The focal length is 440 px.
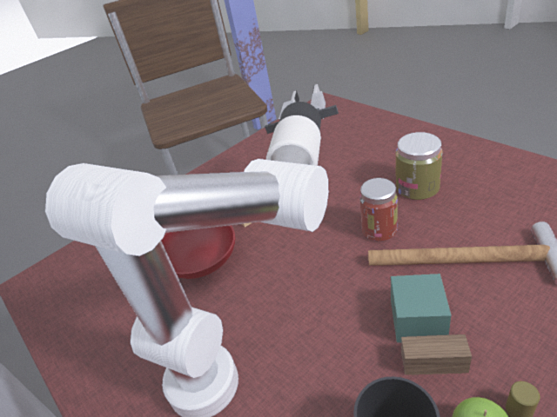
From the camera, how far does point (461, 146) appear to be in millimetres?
939

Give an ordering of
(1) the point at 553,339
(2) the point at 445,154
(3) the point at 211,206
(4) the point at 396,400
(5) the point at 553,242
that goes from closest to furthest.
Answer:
(3) the point at 211,206 < (4) the point at 396,400 < (1) the point at 553,339 < (5) the point at 553,242 < (2) the point at 445,154

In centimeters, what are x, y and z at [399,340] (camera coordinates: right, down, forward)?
(16.7, 18.3, 60.7)

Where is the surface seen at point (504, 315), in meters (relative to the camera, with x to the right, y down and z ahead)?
(0.315, 0.150, 0.615)

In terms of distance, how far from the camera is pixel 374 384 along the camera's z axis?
1.585ft

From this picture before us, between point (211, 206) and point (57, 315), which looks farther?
point (57, 315)

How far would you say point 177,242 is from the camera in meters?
0.825

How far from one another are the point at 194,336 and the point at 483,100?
7.360 feet

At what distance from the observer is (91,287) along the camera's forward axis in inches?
31.42

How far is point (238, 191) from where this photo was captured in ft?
1.483

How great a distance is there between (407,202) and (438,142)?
0.407 ft

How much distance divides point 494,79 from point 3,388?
2.572 metres

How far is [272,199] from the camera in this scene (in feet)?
1.556

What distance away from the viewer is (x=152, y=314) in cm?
46.5

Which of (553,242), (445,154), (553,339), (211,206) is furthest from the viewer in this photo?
(445,154)

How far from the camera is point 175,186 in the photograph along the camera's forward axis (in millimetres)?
420

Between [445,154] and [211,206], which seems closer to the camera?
[211,206]

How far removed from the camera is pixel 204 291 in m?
0.745

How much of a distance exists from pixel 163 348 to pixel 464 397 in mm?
367

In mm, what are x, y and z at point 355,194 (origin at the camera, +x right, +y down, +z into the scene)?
(153, -29, 876)

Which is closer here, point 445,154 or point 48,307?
point 48,307

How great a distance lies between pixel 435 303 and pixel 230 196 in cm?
31.9

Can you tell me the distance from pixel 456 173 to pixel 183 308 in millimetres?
624
